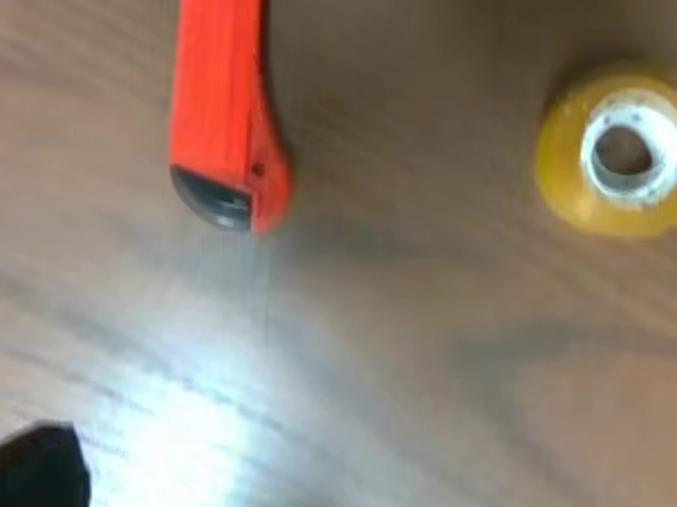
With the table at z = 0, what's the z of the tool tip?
153 mm

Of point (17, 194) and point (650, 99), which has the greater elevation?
Point (650, 99)

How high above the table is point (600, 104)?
20 mm

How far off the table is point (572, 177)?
19 mm

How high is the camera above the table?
248 mm

